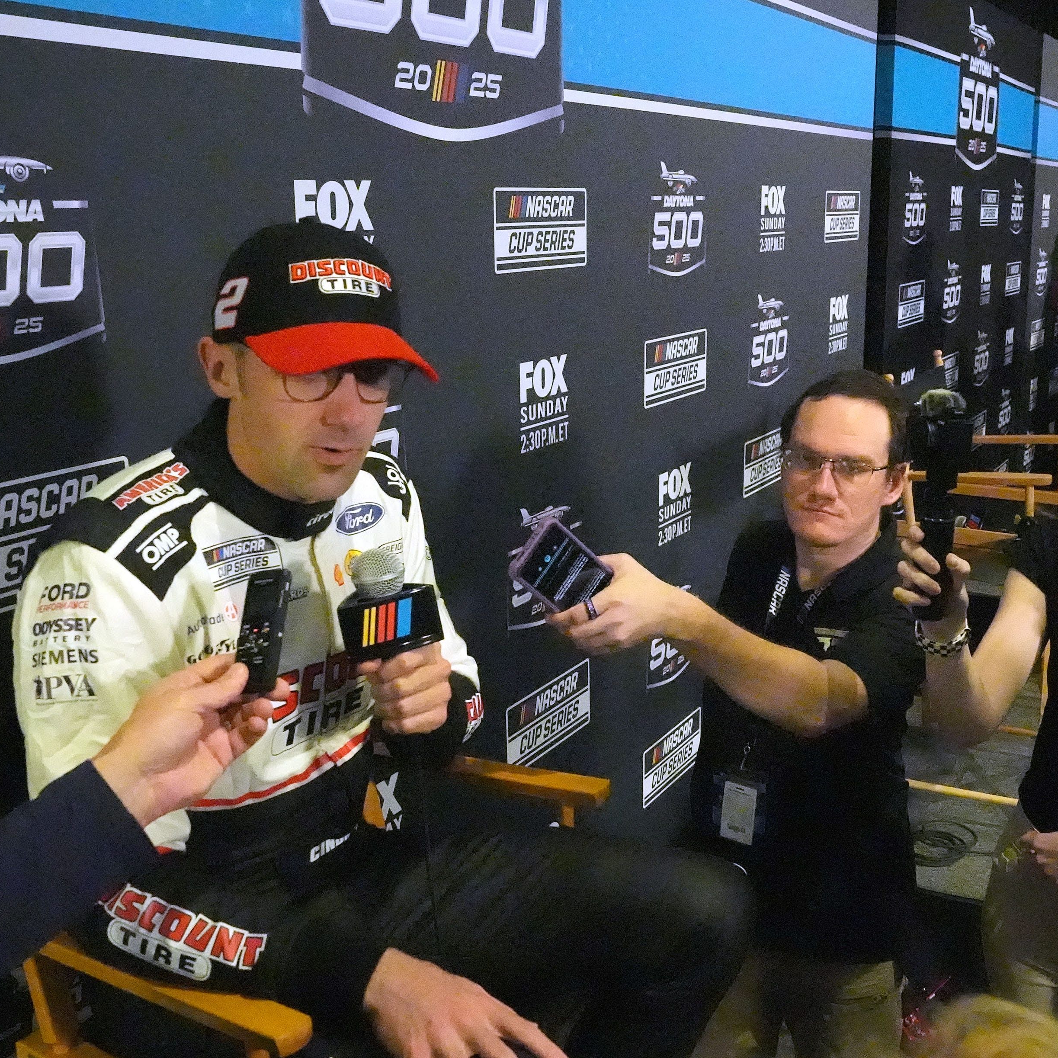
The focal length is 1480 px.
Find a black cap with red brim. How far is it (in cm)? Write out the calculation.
Pixel: (311, 300)
Opposite edges: (221, 275), (439, 375)
Size in the image = sqrt((439 - 221)^2 + (375 - 275)^2) = 240 px
True size ≈ 20.3 cm
Distance from the camera = focal length * true size / size in the image = 1480 * 20.3 / 240 = 125.2 cm
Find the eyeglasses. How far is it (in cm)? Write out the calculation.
Pixel: (331, 379)
Opposite edges: (284, 389), (409, 369)
Size in the image = sqrt((409 - 284)^2 + (389 - 369)^2) = 127 px
True size ≈ 10.9 cm
Distance from the camera = focal length * true size / size in the image = 1480 * 10.9 / 127 = 127.0 cm
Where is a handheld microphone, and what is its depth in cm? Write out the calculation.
Pixel: (386, 608)
Opposite edges: (367, 552), (401, 652)
Size in the image = sqrt((401 - 367)^2 + (652 - 552)^2) = 106 px
True size ≈ 8.8 cm
Distance from the camera = focal length * true size / size in the image = 1480 * 8.8 / 106 = 122.9 cm
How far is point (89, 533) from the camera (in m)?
1.207
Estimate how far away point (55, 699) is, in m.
1.170
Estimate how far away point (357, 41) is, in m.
1.640
